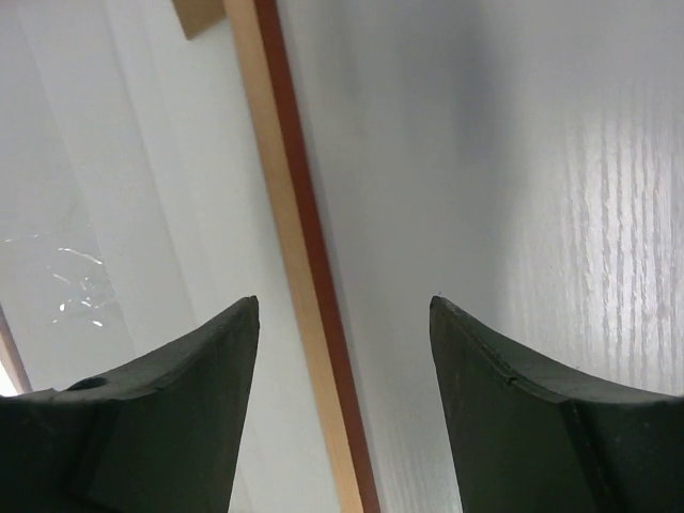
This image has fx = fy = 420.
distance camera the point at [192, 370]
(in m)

About 0.086 metres.

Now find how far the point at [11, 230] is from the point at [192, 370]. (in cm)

I'd say 32.0 centimetres.

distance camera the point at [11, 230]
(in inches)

Roughly 12.3 inches.

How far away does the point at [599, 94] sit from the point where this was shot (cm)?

The depth is 15.4 centimetres.

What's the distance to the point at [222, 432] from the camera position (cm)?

10.6 centimetres or so.

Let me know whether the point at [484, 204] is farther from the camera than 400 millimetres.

No.

